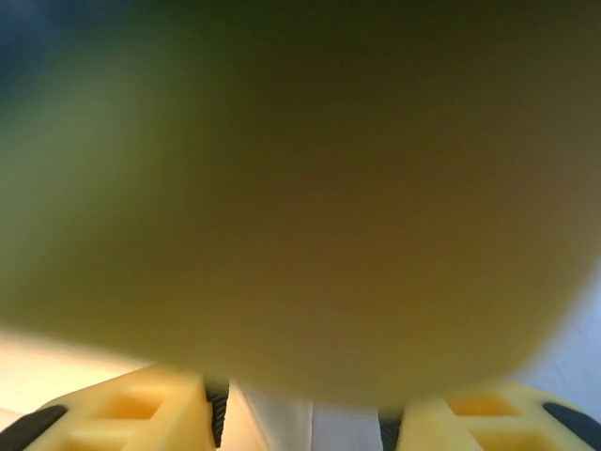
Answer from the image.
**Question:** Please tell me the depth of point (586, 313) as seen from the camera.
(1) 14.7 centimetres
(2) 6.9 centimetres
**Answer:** 1

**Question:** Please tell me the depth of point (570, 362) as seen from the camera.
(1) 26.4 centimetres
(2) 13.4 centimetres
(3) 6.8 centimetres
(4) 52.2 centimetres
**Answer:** 2

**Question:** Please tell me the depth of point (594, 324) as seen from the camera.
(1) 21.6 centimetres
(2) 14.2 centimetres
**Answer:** 2

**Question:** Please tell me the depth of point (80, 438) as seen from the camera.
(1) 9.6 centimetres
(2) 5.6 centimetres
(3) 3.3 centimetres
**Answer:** 2

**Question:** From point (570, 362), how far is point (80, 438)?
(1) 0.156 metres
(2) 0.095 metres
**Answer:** 1

